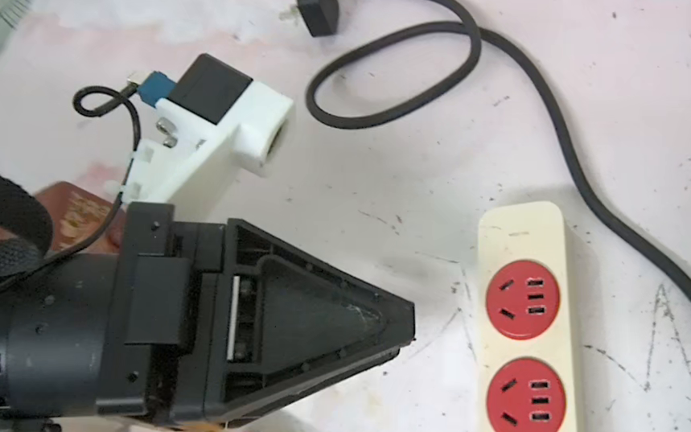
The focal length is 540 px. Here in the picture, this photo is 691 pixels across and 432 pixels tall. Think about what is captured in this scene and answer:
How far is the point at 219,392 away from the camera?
190 mm

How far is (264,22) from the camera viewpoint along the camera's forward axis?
1.541 ft

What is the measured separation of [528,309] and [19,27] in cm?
60.9

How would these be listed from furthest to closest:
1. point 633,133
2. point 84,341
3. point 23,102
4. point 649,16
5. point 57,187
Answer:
point 23,102
point 57,187
point 649,16
point 633,133
point 84,341

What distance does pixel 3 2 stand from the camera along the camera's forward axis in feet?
2.27

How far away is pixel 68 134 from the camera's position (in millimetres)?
537

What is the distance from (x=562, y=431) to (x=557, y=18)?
241 mm

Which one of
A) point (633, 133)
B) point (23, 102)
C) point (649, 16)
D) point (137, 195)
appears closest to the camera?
point (137, 195)

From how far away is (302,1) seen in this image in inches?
15.70

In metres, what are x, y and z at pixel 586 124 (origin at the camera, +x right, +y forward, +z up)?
(0.141, 0.295, 0.051)

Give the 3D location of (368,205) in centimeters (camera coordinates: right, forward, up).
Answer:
(1.8, 35.1, 0.6)

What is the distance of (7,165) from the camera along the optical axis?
0.56 metres

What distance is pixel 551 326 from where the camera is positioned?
0.24 meters

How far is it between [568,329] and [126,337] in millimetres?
173

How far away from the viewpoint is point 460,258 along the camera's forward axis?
12.03 inches

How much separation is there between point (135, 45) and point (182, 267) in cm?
39.9

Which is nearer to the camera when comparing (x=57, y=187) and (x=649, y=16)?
(x=649, y=16)

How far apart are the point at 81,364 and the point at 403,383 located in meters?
0.15

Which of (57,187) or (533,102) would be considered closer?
(533,102)

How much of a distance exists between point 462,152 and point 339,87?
11.4 centimetres

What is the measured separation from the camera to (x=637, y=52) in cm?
29.4

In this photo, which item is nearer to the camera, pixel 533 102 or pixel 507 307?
pixel 507 307

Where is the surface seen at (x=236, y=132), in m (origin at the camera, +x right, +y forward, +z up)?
(-0.043, 0.253, 0.033)
